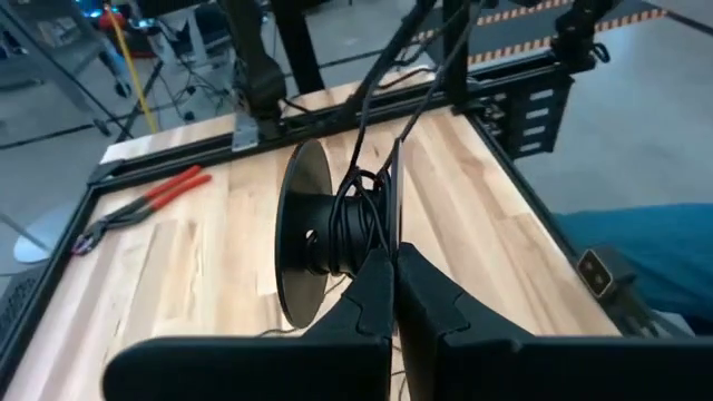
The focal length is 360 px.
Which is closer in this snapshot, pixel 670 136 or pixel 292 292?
pixel 292 292

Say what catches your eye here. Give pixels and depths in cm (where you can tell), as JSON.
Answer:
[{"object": "black disc", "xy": [299, 238], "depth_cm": 14.1}, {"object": "thin plate", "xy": [398, 189]}]

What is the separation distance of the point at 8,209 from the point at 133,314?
2397 millimetres

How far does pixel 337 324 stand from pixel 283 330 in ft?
1.387

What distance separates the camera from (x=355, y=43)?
9.251ft

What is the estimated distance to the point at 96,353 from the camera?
47.2 cm

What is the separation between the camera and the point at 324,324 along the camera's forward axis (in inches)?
2.42

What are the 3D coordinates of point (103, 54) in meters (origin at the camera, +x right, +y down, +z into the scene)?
(-2.011, -1.178, 2.801)

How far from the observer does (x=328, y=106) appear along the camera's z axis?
0.786 metres

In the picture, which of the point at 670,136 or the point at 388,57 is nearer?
the point at 388,57

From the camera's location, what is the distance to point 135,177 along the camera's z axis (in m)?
0.707

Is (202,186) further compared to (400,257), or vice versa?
(202,186)

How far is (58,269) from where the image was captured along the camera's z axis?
582mm

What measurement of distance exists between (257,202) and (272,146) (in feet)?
0.466

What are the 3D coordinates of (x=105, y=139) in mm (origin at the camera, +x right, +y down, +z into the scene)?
(-1784, -452, 2510)

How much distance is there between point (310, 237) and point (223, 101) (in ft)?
8.246

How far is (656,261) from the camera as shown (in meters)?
0.520

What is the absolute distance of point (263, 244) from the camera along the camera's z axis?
55.1 cm
